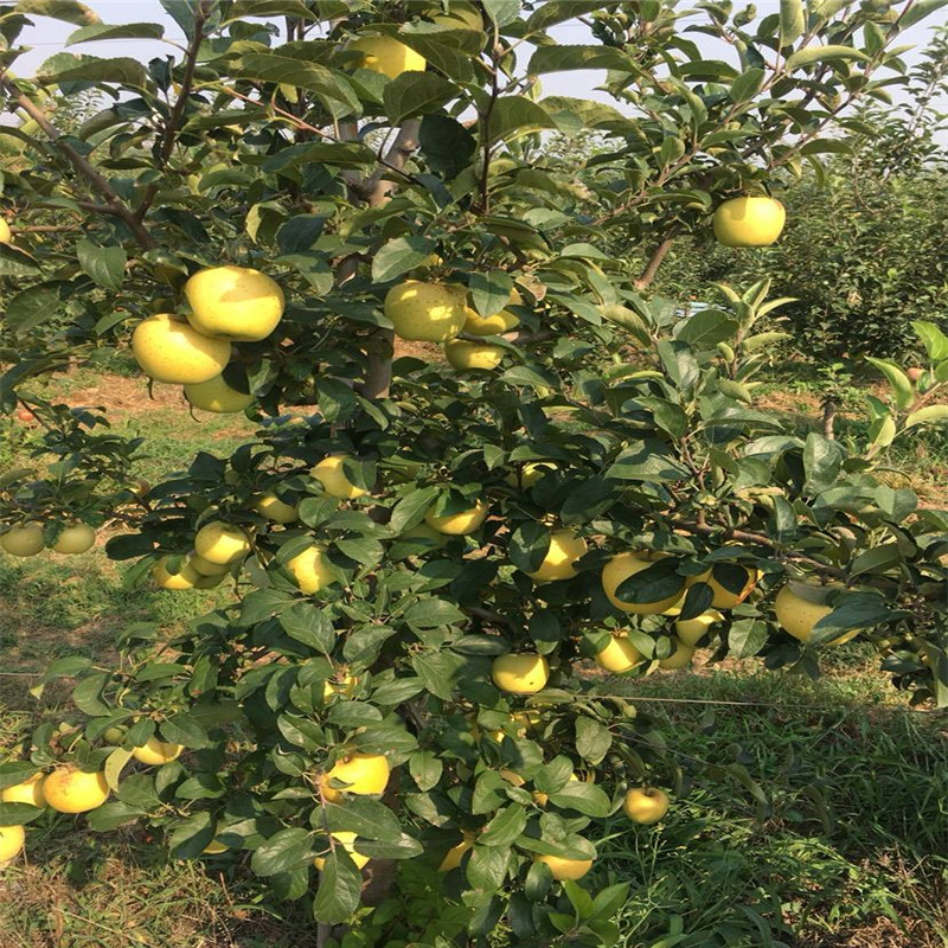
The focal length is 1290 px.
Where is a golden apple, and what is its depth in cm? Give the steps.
Pixel: (177, 351)
Endpoints: (132, 337), (224, 365)
Apparent span = √((224 - 132)² + (365 - 337)²) = 96 px
True span ≈ 8.1 cm
Depth = focal length · true span / apparent span = 1290 · 8.1 / 96 = 108.8 cm
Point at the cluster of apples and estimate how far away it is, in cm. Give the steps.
Pixel: (210, 334)
Endpoints: (167, 382), (263, 274)
Apparent span = √((263 - 167)² + (382 - 274)²) = 144 px
True span ≈ 12.0 cm
Depth = focal length · true span / apparent span = 1290 · 12.0 / 144 = 107.5 cm
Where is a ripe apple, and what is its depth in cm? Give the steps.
Pixel: (234, 303)
Endpoints: (185, 295), (282, 312)
Apparent span = √((282 - 185)² + (312 - 295)²) = 98 px
True span ≈ 8.0 cm
Depth = focal length · true span / apparent span = 1290 · 8.0 / 98 = 105.3 cm
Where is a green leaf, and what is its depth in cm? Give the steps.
Pixel: (116, 32)
Endpoints: (69, 36), (164, 29)
Apparent span = √((164 - 69)² + (36 - 29)²) = 95 px
True span ≈ 7.2 cm
Depth = focal length · true span / apparent span = 1290 · 7.2 / 95 = 97.8 cm
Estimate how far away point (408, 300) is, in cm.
110.4
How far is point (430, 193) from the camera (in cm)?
104.3
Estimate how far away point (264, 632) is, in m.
1.201
